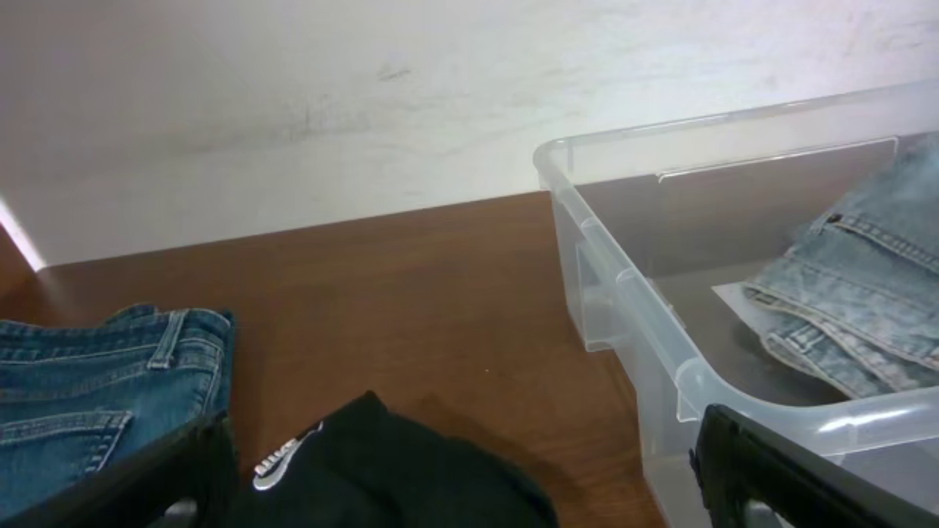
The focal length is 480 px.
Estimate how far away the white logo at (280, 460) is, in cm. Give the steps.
Physical size ≈ 4.1 cm
Opposite edges: (254, 487), (312, 429)
Size in pixels = √((312 - 254)² + (487 - 429)²) = 82 px
Distance = focal length · physical size / size in pixels = 480 · 4.1 / 82 = 24.0 cm
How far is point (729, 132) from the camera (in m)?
0.344
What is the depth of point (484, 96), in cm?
57.3
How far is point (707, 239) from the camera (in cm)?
38.6
